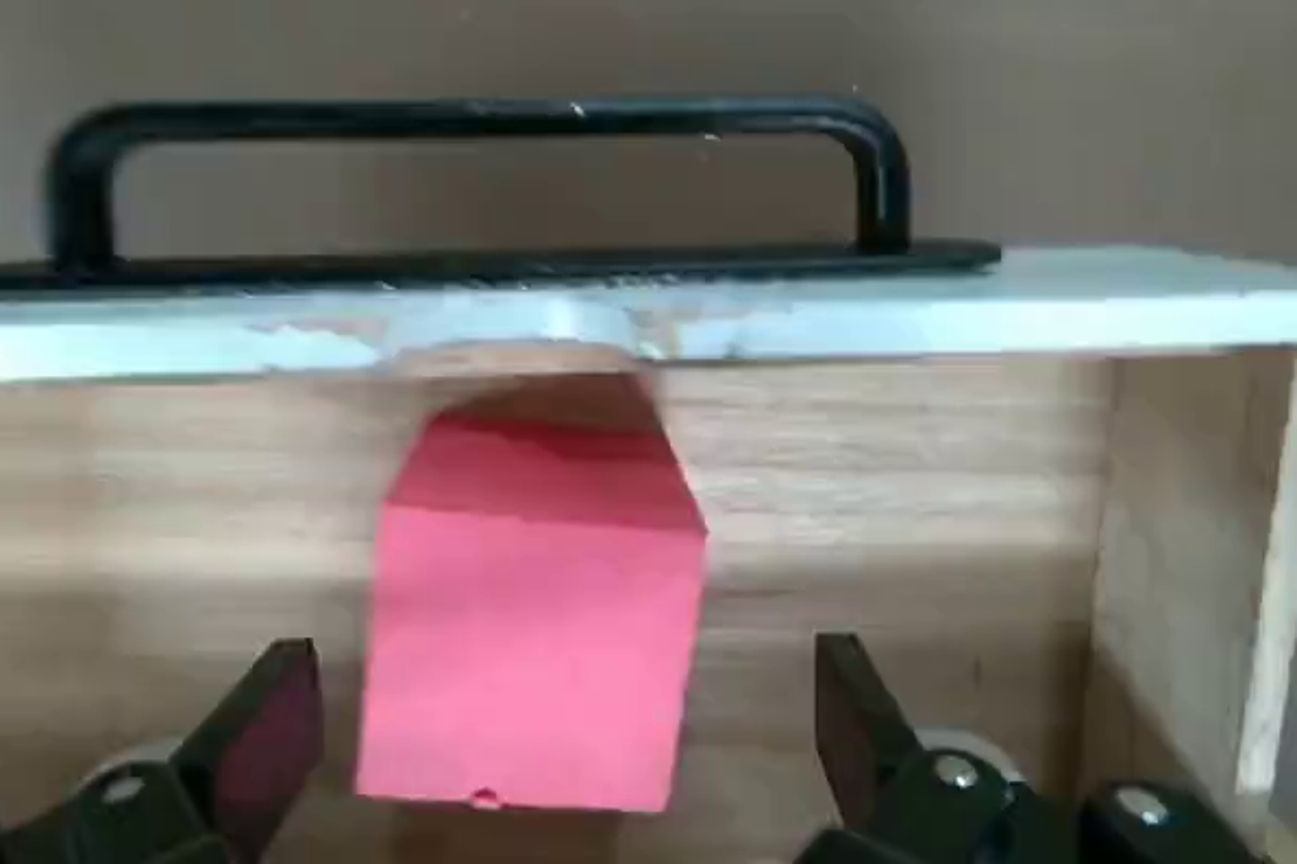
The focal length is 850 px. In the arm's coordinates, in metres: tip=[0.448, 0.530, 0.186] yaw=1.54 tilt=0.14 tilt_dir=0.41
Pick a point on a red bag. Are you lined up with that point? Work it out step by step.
Red bag: at (532, 614)
Spot straight below the gripper: (574, 640)
Gap right in the picture ≈ -0.006 m
Gap up in the picture ≈ 0.012 m
Picture right, in the arm's axes = (cos(yaw), sin(yaw)) = (cos(1.54), sin(1.54)) = (0.031, 1.000)
Picture up, in the arm's axes = (-sin(yaw), cos(yaw)) = (-1.000, 0.031)
Move = gap right × picture right + gap up × picture up = -0.006 × (0.031, 1.000) + 0.012 × (-1.000, 0.031) = (-0.012, -0.006) m
Target = tip + move = (0.448, 0.530) + (-0.012, -0.006) = (0.436, 0.524) m
Distance to move = √((-0.012)² + (-0.006)²) = 0.013 m
Lined up (within 0.02 m)? 0.013 < 0.02, so yes
